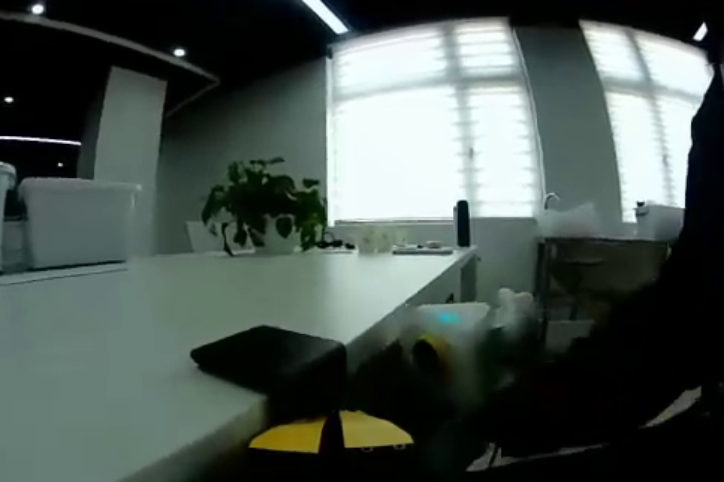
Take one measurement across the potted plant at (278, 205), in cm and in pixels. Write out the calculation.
Physical span ≈ 39.0 cm
Edges: (203, 207), (323, 204)
Span in pixels = sqrt((323 - 203)^2 + (207 - 204)^2) = 120 px
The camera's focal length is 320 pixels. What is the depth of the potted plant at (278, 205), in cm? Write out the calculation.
Distance = focal length * physical span / span in pixels = 320 * 39.0 / 120 = 104.0 cm
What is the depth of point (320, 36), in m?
2.588
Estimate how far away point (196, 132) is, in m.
3.471
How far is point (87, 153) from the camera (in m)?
2.317
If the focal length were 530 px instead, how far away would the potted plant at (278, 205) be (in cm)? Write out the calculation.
Distance = focal length * physical span / span in pixels = 530 * 39.0 / 120 = 172.2 cm
